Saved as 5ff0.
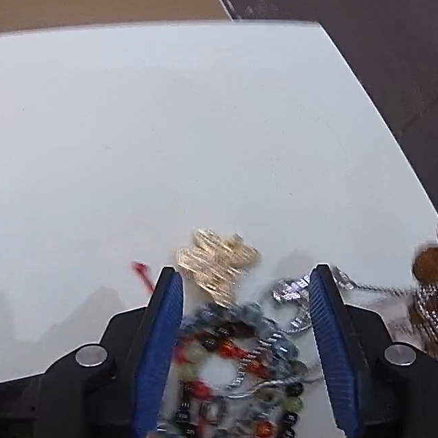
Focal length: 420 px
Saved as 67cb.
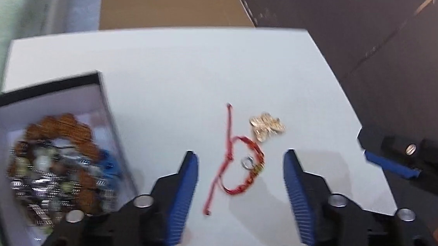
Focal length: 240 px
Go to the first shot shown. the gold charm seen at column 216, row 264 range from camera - 7.3 inches
